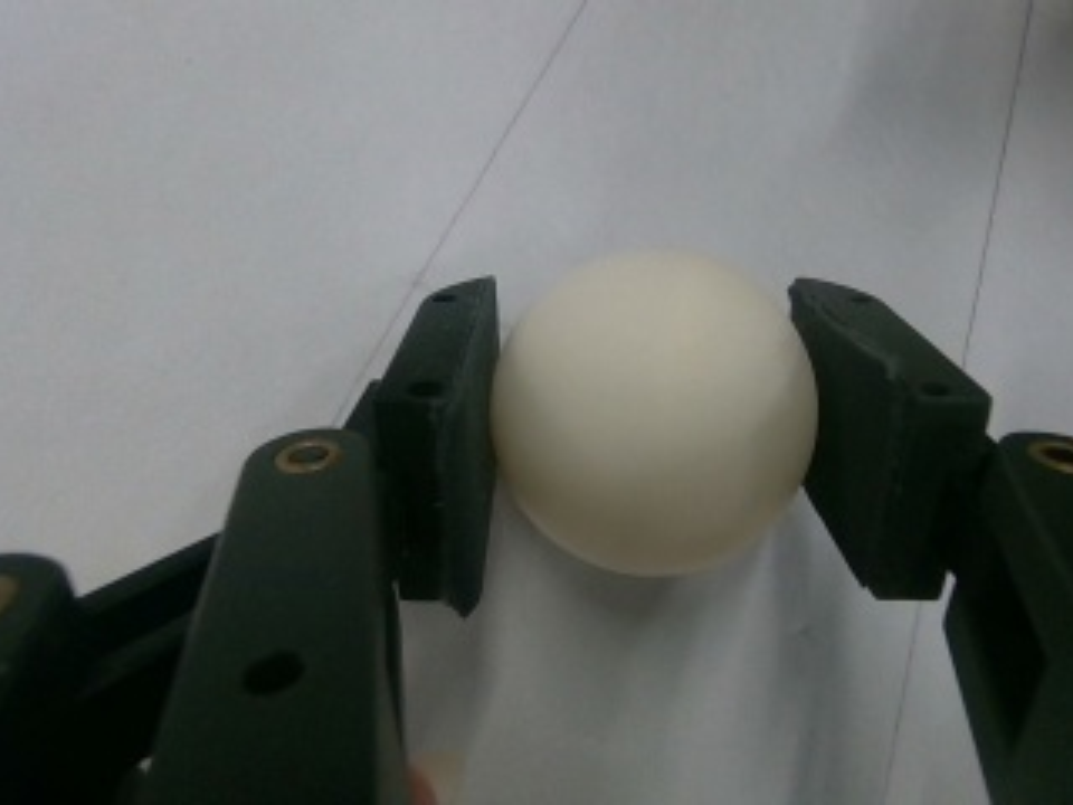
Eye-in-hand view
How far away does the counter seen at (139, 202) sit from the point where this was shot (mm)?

The counter seen at (139, 202) sits about 109 millimetres away.

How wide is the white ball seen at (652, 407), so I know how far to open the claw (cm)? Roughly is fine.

Something like 3 centimetres.

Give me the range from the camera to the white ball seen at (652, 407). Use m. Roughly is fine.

Roughly 0.07 metres from the viewpoint.

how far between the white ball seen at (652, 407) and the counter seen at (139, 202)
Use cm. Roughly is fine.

Straight line: 9 centimetres.

